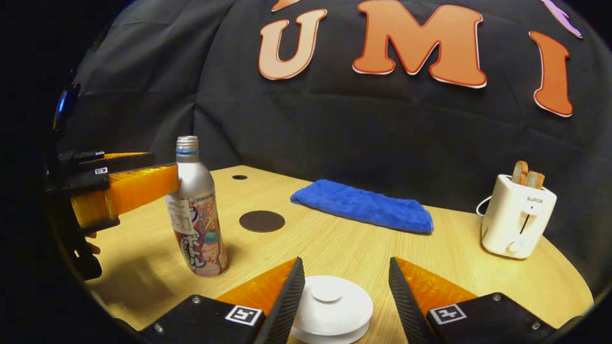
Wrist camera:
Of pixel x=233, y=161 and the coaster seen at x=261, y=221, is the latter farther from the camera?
No

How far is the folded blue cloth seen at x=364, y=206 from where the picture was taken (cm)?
Approx. 42.4 cm

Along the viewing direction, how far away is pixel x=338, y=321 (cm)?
Approx. 11.1 cm

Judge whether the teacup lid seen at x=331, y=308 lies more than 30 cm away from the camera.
No

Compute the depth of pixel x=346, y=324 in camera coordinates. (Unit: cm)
Approx. 10.8 cm

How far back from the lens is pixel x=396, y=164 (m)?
Approx. 0.465 m

